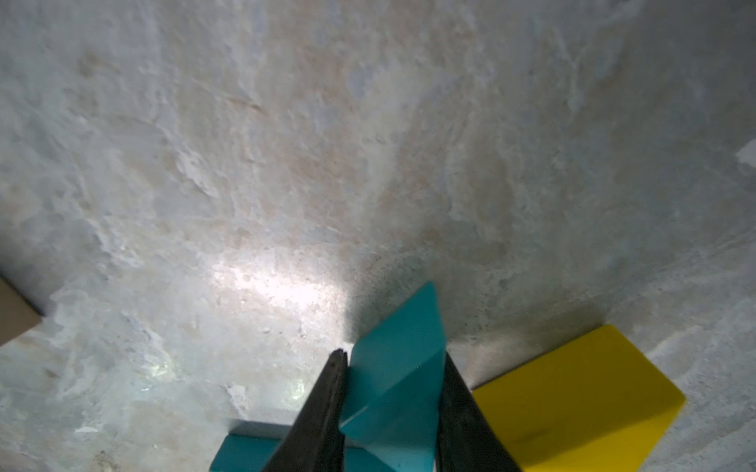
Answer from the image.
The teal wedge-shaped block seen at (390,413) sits 19 mm from the gripper's fingertips.
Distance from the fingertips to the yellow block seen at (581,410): 61 mm.
